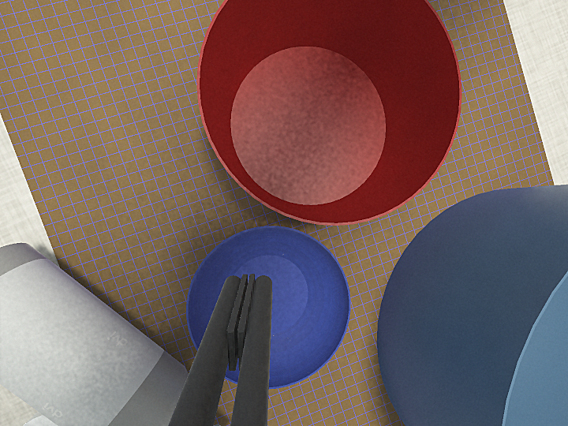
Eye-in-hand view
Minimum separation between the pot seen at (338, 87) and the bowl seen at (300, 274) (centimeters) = 1.0
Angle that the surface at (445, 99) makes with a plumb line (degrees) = 3
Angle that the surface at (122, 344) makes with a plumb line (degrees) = 20
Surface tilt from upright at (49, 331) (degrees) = 53
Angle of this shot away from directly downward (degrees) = 6
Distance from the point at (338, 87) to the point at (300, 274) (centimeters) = 14.3
